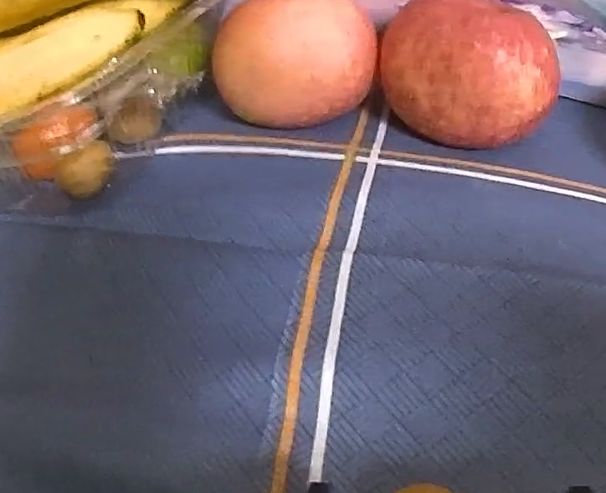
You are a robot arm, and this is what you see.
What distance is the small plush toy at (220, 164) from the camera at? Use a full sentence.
This image doesn't seem to have a small plush toy in it.

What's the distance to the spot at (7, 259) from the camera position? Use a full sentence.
The distance from the camera to the spot at (7, 259) comes out to 7.6 inches.

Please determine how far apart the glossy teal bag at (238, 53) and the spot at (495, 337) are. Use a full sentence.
I can't tell, because I don't see any glossy teal bag.

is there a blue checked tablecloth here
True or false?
True.

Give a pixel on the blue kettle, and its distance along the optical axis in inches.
I'd need a view that shows the blue kettle, and this one doesn't.

